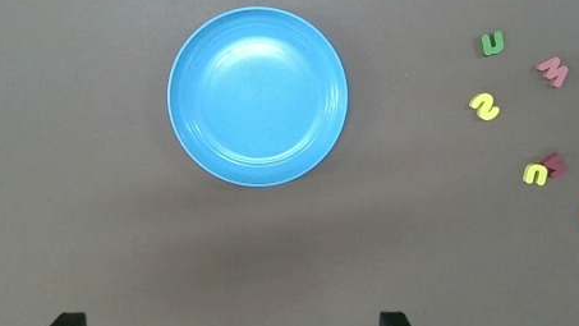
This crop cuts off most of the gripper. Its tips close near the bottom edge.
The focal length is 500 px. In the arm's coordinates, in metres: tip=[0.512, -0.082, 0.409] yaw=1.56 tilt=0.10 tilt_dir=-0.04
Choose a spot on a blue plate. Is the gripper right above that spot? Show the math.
Blue plate: pixel (257, 85)
Where the gripper would land: (258, 125)
Error right in the picture ~ 0.001 m
Error up in the picture ~ 0.045 m
Picture right, in the arm's axes = (cos(yaw), sin(yaw)) = (cos(1.56), sin(1.56)) = (0.011, 1.000)
Picture up, in the arm's axes = (-sin(yaw), cos(yaw)) = (-1.000, 0.011)
Move = error right * picture right + error up * picture up = 0.001 * (0.011, 1.000) + 0.045 * (-1.000, 0.011) = (-0.045, 0.001) m
New position = tip + move = (0.512, -0.082) + (-0.045, 0.001) = (0.467, -0.081) m
Length of the move = sqrt((-0.045)**2 + 0.001**2) = 0.045 m
Lined up (within 0.02 m)? 0.045 >= 0.02, so no
